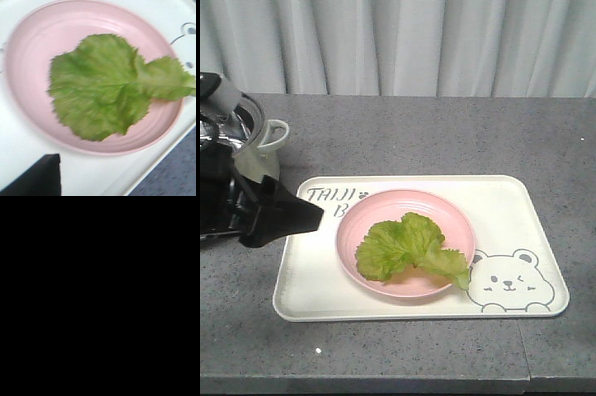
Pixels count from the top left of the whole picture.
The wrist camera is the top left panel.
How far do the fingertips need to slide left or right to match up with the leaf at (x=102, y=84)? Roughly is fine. Left: 3 centimeters
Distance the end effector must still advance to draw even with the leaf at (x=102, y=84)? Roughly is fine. Approximately 20 centimeters
